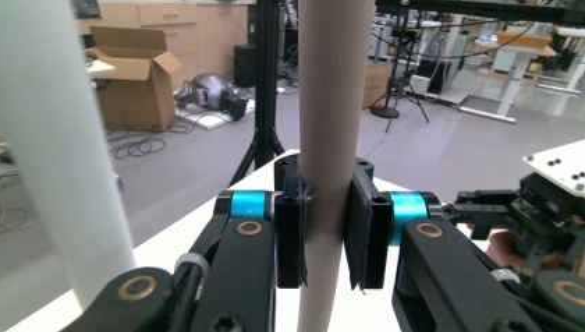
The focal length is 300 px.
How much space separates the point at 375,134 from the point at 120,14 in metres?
2.20

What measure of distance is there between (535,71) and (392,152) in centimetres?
379.6

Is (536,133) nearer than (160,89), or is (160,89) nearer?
(160,89)

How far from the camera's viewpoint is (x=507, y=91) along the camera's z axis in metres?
3.08

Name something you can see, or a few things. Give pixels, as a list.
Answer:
- white pole (61,138)

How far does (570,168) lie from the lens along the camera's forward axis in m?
0.26

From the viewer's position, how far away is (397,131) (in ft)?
8.69

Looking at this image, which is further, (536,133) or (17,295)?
(536,133)

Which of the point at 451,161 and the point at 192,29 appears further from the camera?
the point at 192,29

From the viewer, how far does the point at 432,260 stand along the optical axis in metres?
0.06

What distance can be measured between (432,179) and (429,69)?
6.381ft

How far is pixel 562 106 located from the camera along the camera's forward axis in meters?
3.68

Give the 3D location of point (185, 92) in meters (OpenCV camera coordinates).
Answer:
(-0.906, -0.622, 2.562)

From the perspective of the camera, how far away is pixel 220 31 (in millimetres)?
3119

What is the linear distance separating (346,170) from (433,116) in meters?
3.31

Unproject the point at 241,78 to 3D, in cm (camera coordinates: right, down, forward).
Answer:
(-54.0, -92.5, 320.9)

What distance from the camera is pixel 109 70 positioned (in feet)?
4.30

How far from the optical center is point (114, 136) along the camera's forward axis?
2136 millimetres
